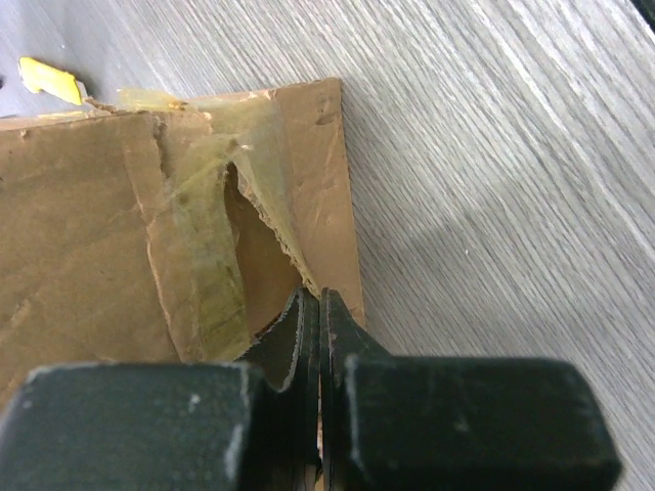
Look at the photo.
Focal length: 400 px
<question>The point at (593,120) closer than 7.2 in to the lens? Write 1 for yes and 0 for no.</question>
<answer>1</answer>
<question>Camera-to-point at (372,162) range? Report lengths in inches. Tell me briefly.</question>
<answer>Maybe 7.0 in.</answer>
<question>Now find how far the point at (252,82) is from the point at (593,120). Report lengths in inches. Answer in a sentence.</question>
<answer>I'd say 6.1 in.</answer>
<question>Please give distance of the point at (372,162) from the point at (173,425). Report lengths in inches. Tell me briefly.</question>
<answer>Best guess: 6.2 in.</answer>
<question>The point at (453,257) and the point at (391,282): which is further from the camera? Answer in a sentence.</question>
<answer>The point at (391,282) is further.</answer>
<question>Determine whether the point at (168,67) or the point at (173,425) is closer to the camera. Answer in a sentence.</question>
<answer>I'd say the point at (173,425).</answer>
